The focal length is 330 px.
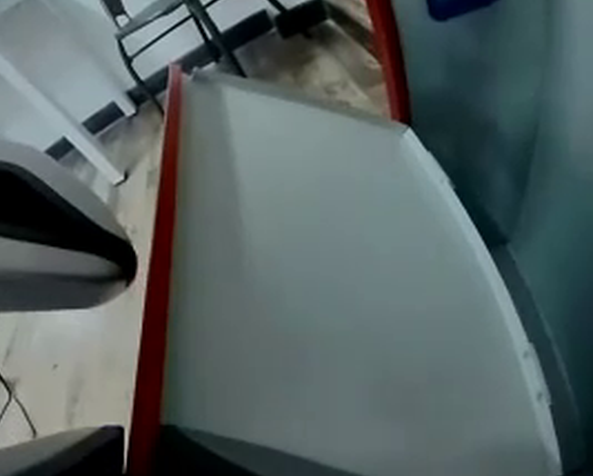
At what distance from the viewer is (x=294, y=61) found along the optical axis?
112.1 centimetres

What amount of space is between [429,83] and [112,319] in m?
0.78

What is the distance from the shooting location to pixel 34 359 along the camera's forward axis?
0.72 meters

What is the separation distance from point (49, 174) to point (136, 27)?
2.849 feet

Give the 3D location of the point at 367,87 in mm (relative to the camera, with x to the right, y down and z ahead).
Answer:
(202, -385, 913)

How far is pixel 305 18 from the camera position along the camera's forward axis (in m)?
1.19

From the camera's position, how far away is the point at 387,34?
0.873 feet

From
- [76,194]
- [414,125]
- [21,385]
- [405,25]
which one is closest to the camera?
[76,194]

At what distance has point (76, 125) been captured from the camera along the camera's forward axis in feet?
2.92

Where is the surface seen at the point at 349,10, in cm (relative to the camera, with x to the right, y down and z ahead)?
(20.4, -66.4, 97.6)

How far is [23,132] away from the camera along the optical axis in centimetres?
124.2

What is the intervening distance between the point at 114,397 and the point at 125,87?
1.31m

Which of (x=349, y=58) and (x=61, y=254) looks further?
(x=349, y=58)

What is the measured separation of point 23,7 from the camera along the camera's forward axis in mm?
890

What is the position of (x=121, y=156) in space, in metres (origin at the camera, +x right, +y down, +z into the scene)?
(-0.662, -0.339, 1.190)

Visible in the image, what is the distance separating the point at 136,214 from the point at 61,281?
93.5 cm

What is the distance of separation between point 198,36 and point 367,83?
767 millimetres

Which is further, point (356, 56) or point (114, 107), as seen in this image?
point (114, 107)

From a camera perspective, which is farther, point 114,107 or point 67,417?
point 114,107

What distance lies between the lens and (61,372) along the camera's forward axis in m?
0.67

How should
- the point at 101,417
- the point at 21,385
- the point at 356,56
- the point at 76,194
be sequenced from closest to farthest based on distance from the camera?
the point at 76,194 → the point at 101,417 → the point at 21,385 → the point at 356,56

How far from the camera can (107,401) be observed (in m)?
0.60

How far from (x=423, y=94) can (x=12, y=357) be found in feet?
3.87
